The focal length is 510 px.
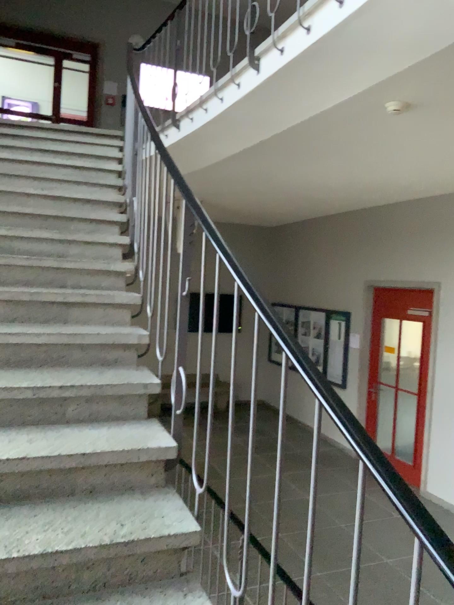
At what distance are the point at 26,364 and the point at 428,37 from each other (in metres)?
2.26

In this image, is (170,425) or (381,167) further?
(381,167)

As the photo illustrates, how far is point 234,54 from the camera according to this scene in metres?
3.47

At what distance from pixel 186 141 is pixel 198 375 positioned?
3.20 m

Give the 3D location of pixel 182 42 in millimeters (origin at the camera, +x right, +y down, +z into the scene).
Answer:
(-378, -2176, 4340)

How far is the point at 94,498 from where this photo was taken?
5.51 ft

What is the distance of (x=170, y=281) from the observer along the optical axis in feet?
7.16

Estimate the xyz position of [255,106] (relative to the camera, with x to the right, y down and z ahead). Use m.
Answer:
(0.20, -1.29, 3.44)

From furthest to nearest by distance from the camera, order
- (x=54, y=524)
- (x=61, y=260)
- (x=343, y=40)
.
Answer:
(x=61, y=260) → (x=343, y=40) → (x=54, y=524)

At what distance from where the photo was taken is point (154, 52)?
4.83 m

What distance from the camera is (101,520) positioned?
5.10ft

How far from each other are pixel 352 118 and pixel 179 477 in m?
2.48

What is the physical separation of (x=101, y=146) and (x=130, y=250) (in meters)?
1.88

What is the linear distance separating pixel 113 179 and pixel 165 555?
328 cm

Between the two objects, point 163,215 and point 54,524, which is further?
point 163,215

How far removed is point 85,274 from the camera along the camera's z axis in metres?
2.82

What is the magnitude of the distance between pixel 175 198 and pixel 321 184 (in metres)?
3.07

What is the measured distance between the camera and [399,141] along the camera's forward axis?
3.66m

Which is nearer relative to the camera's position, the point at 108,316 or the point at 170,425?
the point at 170,425

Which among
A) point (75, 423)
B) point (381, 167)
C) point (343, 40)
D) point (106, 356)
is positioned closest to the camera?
point (75, 423)

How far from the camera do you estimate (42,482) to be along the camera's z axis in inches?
65.8

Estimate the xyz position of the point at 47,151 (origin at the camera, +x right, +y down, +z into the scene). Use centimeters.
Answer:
(-151, -122, 427)

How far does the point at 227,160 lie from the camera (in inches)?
178
